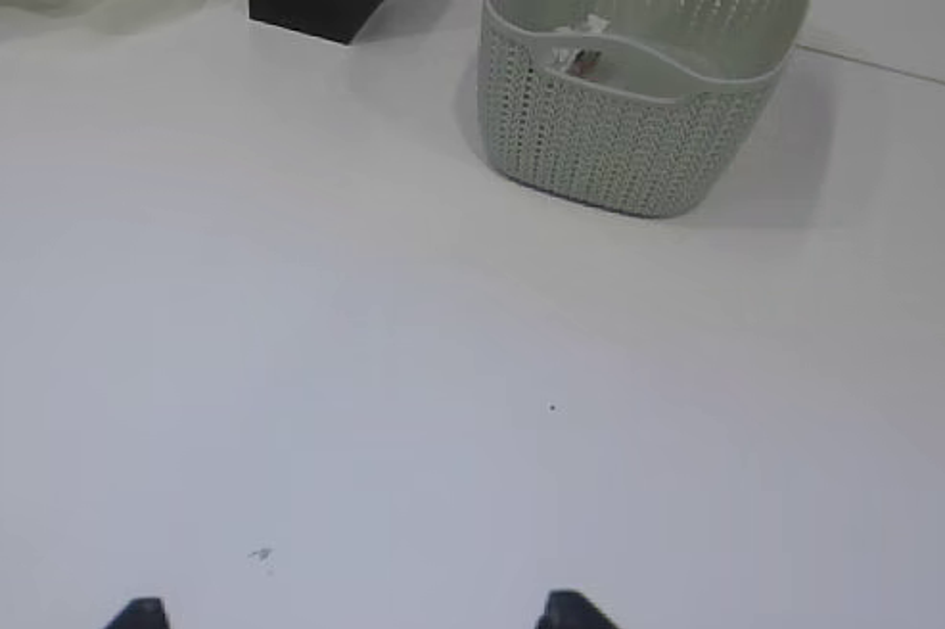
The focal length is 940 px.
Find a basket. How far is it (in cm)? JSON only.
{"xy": [618, 104], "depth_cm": 45.4}
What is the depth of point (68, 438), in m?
0.403
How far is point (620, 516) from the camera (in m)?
0.390
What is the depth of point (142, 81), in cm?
56.8
